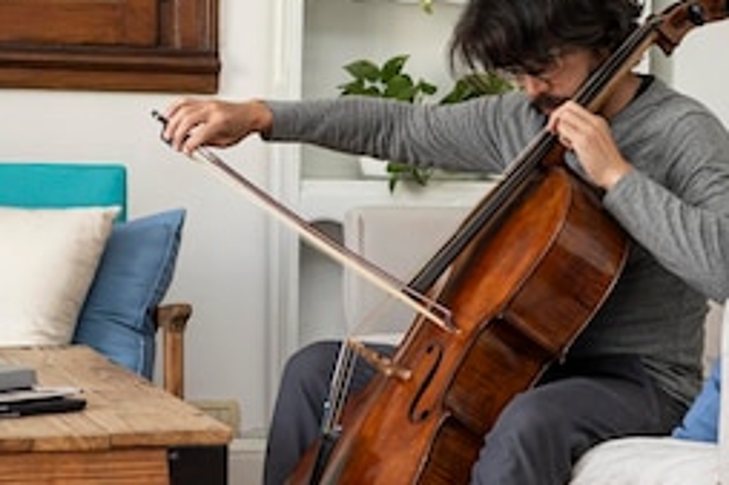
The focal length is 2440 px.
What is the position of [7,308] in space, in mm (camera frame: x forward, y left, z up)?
(4435, 641, -119)

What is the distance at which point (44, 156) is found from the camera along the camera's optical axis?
5289 millimetres

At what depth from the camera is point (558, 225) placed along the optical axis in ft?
10.2

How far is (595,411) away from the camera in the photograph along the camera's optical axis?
3.21m

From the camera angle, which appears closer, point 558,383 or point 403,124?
point 558,383

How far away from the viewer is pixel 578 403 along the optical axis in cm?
320

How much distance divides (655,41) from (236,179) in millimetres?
596

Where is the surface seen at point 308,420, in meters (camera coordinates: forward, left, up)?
(3.59, 0.08, -0.26)

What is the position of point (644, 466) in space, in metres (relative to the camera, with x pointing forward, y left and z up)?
(3.03, -0.35, -0.28)

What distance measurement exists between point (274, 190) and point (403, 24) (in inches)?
20.2

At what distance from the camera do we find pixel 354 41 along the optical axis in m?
5.46

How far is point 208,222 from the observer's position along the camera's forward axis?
5.40 m

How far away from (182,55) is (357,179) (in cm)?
46

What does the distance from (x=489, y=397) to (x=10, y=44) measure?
7.71 ft

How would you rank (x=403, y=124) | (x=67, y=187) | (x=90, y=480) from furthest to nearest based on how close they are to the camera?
(x=67, y=187) > (x=403, y=124) > (x=90, y=480)

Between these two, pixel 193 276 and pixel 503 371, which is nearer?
pixel 503 371

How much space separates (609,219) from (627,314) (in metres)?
0.25

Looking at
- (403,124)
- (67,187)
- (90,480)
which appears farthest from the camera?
(67,187)

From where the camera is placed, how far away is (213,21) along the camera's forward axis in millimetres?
5342

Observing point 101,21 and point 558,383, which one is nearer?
point 558,383

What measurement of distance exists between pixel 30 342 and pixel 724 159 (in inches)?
62.6

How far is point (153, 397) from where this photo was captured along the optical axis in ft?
10.1

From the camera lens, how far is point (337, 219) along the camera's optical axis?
5192 mm
